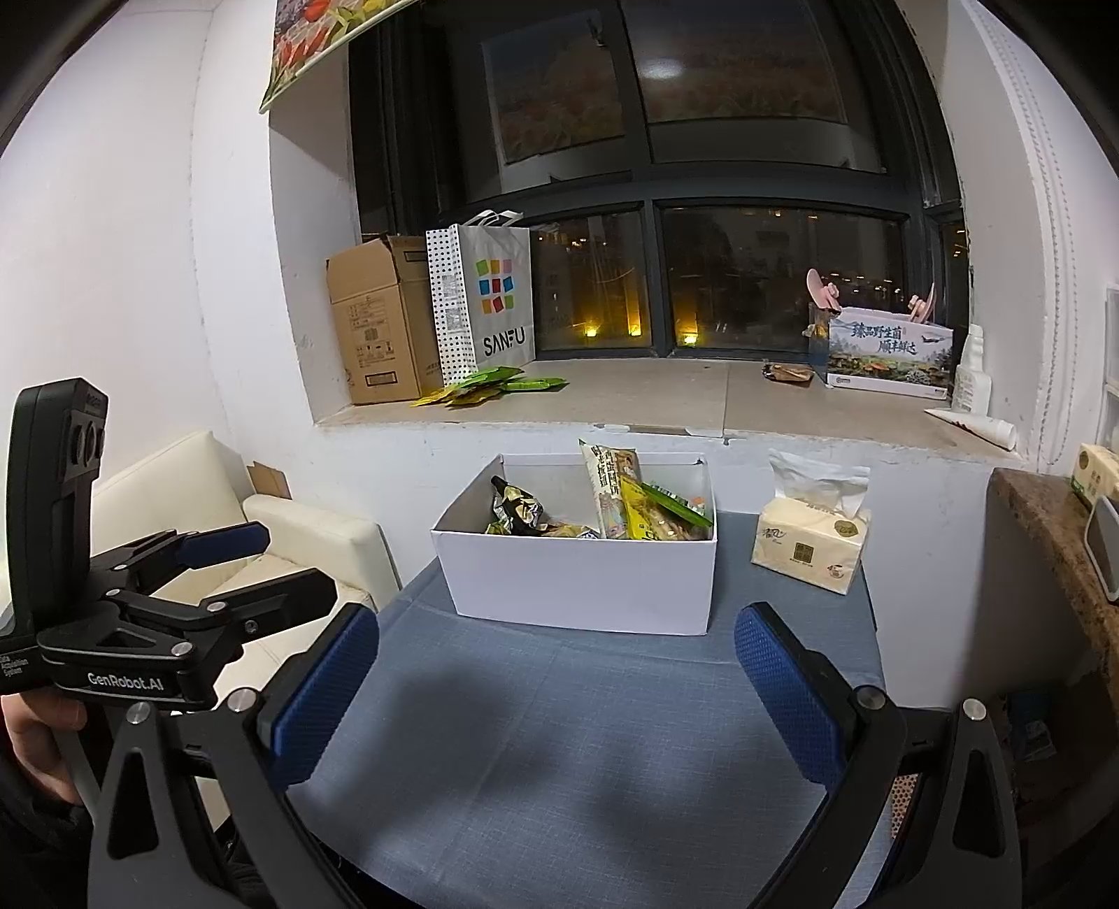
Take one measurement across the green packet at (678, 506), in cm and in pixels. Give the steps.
Actual size ~ 8.3 cm
Opposite edges: (640, 483), (711, 526)
Size in pixels = sqrt((711 - 640)**2 + (526 - 483)**2) = 83 px
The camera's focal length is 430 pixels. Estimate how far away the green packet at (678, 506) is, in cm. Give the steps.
Distance from the camera = focal length * actual size / size in pixels = 430 * 8.3 / 83 = 43.0 cm
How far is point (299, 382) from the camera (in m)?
0.900
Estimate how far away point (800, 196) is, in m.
0.728
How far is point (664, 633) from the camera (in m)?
0.418
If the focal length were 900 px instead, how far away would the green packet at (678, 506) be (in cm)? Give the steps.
Distance from the camera = focal length * actual size / size in pixels = 900 * 8.3 / 83 = 90.0 cm
